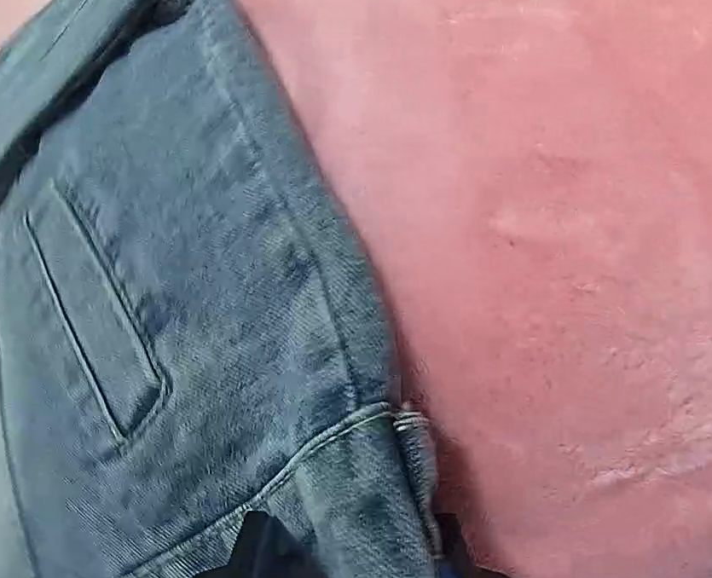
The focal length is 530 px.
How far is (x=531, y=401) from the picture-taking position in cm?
11.7

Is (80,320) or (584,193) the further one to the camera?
(80,320)

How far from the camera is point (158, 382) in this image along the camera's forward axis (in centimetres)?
15.9

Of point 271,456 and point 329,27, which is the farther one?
point 329,27

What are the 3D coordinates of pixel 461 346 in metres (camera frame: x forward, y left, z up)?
(0.128, -0.026, -0.014)

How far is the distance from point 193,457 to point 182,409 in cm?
1.6

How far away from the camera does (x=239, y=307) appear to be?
153 mm

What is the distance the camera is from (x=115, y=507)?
0.15 meters

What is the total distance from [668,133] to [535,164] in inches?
1.64

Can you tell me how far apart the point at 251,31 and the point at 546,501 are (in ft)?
0.72

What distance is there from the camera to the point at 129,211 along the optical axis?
0.20 meters

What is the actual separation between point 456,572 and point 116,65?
0.31 m

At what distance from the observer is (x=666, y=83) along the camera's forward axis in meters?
0.13

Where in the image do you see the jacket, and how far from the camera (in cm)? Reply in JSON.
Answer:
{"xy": [153, 361], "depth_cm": 16.4}

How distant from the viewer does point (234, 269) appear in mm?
160

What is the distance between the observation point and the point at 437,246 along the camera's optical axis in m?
0.14

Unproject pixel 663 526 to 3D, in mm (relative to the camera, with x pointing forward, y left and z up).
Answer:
(94, -70, -48)

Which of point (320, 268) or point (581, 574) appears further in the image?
point (320, 268)
